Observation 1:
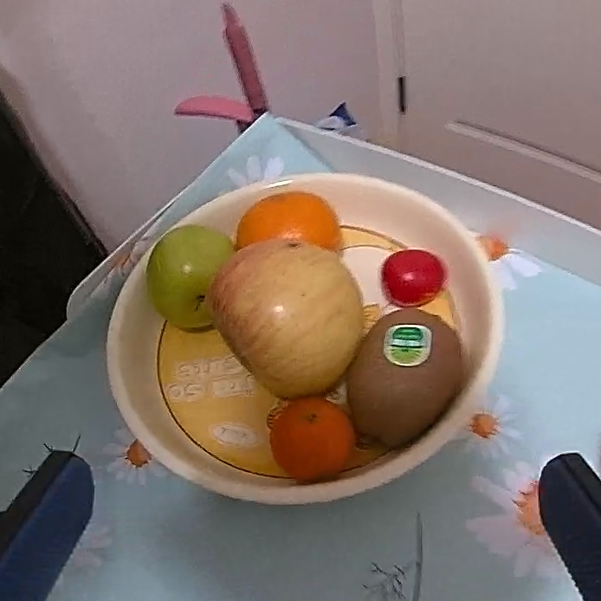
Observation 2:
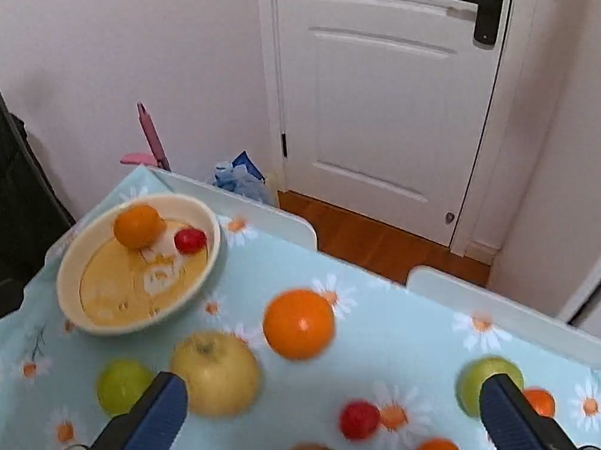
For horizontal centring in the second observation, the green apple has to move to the right.
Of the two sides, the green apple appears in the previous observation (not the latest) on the left.
